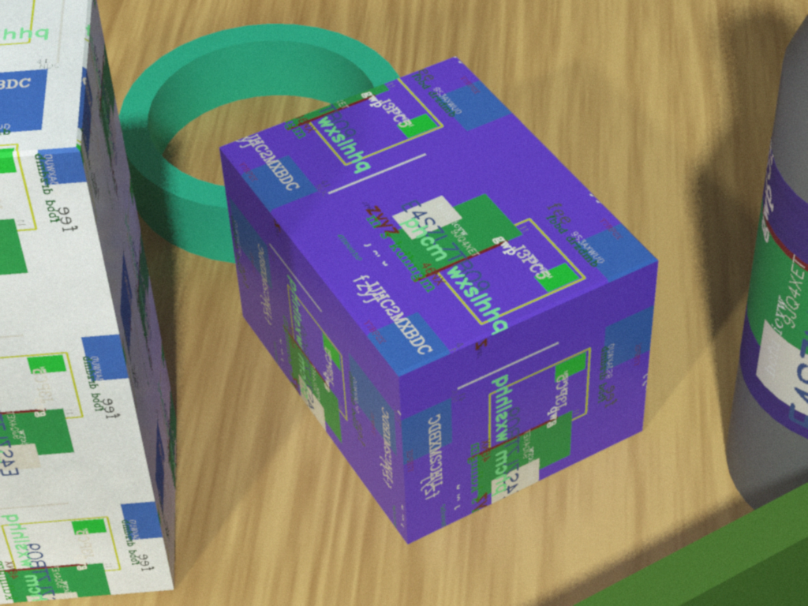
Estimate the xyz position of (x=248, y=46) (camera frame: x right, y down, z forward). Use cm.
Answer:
(-5.4, -8.8, 61.4)

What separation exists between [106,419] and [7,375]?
27mm

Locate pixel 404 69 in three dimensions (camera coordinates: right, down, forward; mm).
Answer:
(0, -83, 638)

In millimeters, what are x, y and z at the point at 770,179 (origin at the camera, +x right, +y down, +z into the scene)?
(88, -30, 429)

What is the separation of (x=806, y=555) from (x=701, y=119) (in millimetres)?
243

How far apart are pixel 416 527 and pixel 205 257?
0.13 m

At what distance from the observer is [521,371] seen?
1.530 feet

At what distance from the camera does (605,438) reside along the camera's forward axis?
508mm

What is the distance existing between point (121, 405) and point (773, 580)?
6.21 inches

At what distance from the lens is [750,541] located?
396 mm

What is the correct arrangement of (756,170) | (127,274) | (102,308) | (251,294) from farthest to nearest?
(756,170), (251,294), (127,274), (102,308)

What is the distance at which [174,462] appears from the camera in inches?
20.09

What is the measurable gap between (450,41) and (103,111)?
0.837 ft

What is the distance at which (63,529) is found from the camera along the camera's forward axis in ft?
1.51

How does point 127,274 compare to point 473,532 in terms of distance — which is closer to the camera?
point 127,274

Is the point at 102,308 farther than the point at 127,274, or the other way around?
the point at 127,274

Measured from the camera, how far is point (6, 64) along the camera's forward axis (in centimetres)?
39.2

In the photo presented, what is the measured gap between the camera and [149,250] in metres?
0.58

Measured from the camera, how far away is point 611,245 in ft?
1.54

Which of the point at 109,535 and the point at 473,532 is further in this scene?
the point at 473,532

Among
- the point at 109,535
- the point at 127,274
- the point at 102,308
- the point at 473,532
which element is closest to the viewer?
the point at 102,308

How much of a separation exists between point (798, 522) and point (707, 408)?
125mm

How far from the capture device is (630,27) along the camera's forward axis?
0.65 meters
